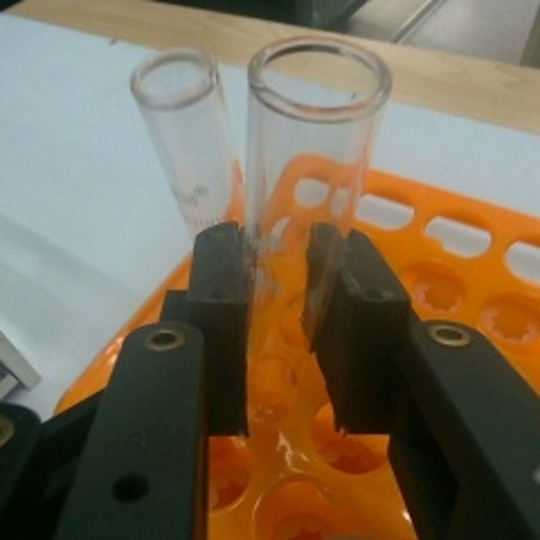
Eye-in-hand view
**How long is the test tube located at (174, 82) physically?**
Approximately 31 mm.

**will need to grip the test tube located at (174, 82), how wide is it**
Looks like 13 mm.

